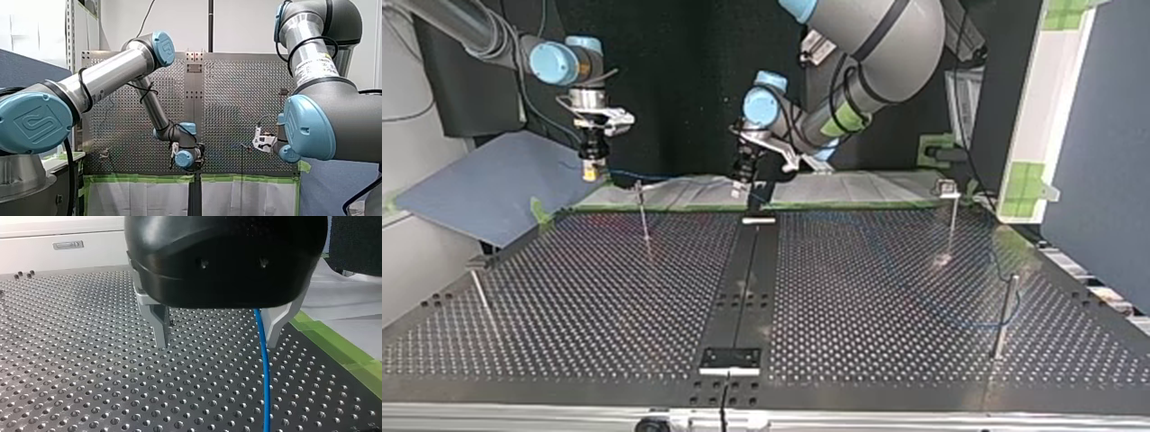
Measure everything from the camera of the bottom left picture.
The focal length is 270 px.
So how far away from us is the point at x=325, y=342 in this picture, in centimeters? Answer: 39
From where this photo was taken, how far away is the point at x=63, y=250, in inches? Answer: 45
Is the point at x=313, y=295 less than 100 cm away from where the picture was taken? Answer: Yep
